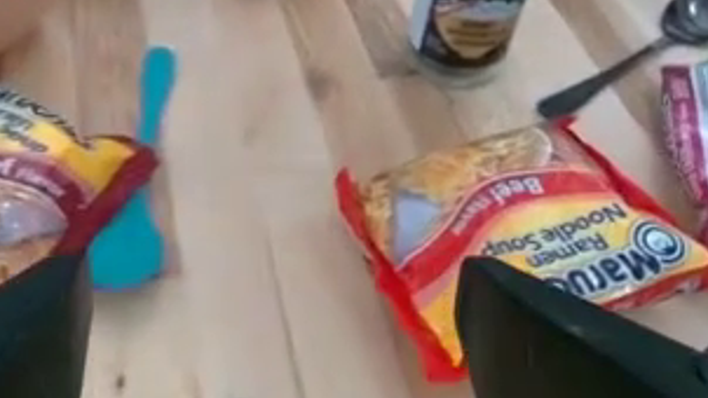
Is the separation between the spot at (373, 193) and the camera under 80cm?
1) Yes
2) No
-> 1) Yes
